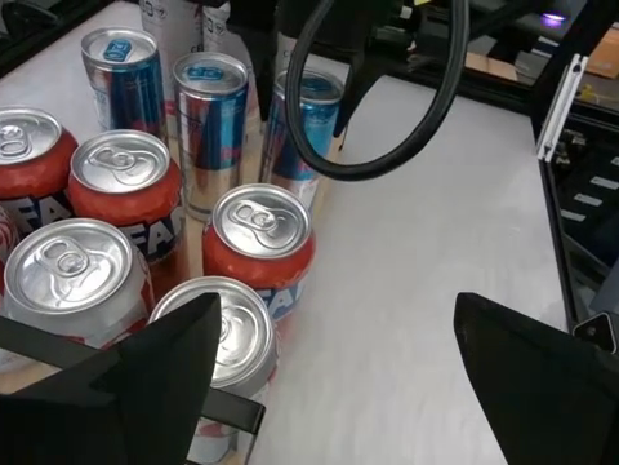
vertical aim offset for the blue can @ <119, 51>, gripper frame: Up by 7.9 cm
alignment offset from the gripper's centerline to the red canned beverage @ <16, 144>: Left by 17.4 cm, then up by 2.4 cm
tool tip to the blue can @ <119, 51> along axis: 22.5 cm
